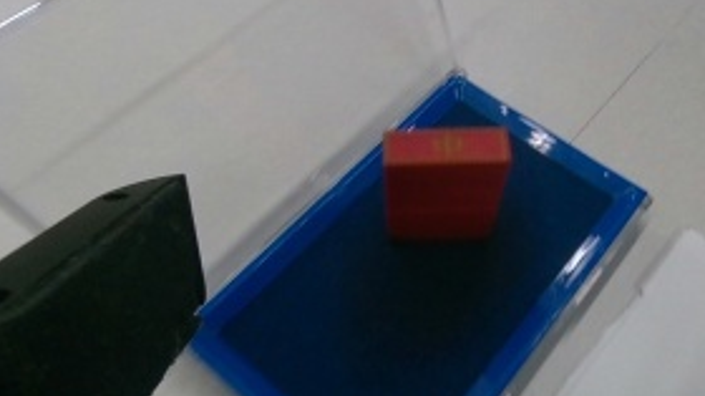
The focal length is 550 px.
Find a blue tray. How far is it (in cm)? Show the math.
Location: (371, 336)
Edge pixels: (316, 205), (520, 365)
Size in pixels = √((520 − 316)² + (365 − 205)²) = 259 px
Actual size ≈ 8.0 cm
Distance from the camera = focal length × actual size / size in pixels = 550 × 8.0 / 259 = 17.0 cm
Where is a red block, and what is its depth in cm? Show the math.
Location: (446, 165)
Edge pixels: (386, 184), (504, 184)
Size in pixels = 504 − 386 = 118 px
Actual size ≈ 3.1 cm
Distance from the camera = focal length × actual size / size in pixels = 550 × 3.1 / 118 = 14.4 cm
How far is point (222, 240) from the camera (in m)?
0.19
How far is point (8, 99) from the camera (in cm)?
21.3
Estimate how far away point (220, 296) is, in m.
0.16
